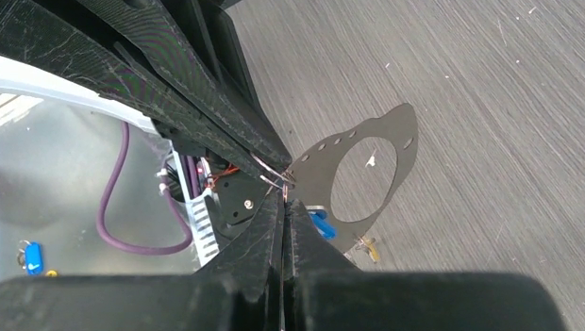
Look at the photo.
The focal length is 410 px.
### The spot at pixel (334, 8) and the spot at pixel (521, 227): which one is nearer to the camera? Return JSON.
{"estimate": "spot at pixel (521, 227)"}

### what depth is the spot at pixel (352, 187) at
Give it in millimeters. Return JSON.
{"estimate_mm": 448}

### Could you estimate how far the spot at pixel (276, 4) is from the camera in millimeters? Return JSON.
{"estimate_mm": 573}

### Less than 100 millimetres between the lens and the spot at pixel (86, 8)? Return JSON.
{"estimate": false}

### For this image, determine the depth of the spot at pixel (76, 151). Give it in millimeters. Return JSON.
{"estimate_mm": 606}

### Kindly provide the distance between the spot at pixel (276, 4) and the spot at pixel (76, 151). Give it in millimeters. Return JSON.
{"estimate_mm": 366}

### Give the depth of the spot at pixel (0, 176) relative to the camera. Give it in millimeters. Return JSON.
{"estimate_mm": 645}

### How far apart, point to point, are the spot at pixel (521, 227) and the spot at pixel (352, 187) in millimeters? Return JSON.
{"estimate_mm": 167}

